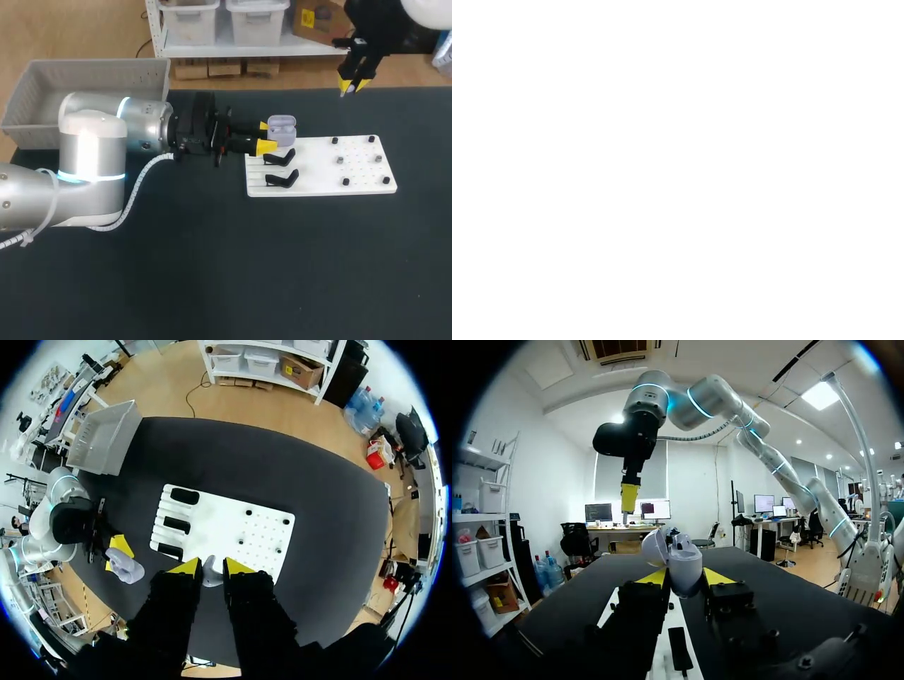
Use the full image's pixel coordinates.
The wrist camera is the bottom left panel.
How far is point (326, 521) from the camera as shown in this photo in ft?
0.878

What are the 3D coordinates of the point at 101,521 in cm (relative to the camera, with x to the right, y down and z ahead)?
(-19.8, 2.8, 19.8)

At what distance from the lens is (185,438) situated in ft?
1.139

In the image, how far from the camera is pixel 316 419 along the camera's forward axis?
39.70 inches

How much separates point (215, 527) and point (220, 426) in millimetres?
242

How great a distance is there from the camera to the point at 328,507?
269 mm

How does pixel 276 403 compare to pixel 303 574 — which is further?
pixel 276 403

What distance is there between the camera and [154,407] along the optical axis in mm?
1333

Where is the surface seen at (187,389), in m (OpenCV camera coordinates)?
(-0.335, -1.307, 1.288)

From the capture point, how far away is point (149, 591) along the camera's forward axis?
0.318 m

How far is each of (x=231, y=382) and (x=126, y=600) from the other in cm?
182.5

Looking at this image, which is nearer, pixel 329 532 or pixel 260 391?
pixel 329 532

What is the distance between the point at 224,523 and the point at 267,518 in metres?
0.089

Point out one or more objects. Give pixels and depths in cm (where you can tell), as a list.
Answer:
- small white earbud (212, 576)
- board (226, 525): 29.9 cm

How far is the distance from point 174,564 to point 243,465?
269 mm

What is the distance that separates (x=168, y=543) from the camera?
0.316m

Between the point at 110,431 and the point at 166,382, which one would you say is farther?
the point at 166,382

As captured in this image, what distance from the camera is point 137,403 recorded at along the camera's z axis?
140.6 cm
